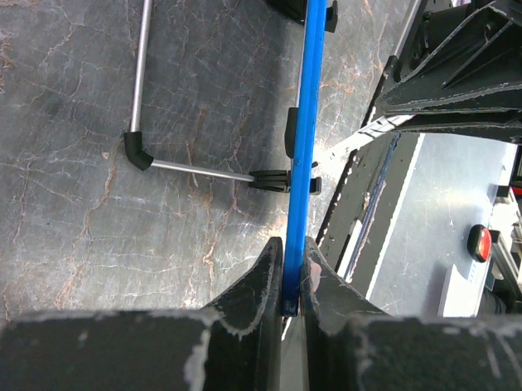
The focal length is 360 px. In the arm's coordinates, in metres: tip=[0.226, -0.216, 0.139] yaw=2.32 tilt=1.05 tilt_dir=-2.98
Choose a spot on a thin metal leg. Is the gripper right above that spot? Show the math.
Thin metal leg: pixel (139, 64)
Spot straight below the gripper: (156, 217)
Error right in the picture ~ -0.010 m
Error up in the picture ~ 0.099 m
Picture right, in the arm's axes = (cos(yaw), sin(yaw)) = (cos(2.32), sin(2.32)) = (-0.681, 0.732)
Picture up, in the arm's axes = (-sin(yaw), cos(yaw)) = (-0.732, -0.681)
Move = error right * picture right + error up * picture up = -0.010 * (-0.681, 0.732) + 0.099 * (-0.732, -0.681) = (-0.066, -0.075) m
Goal = tip + move = (0.226, -0.216) + (-0.066, -0.075) = (0.160, -0.291) m
Distance to move = sqrt((-0.066)**2 + (-0.075)**2) = 0.100 m
Lined up (within 0.02 m)? 0.100 >= 0.02, so no
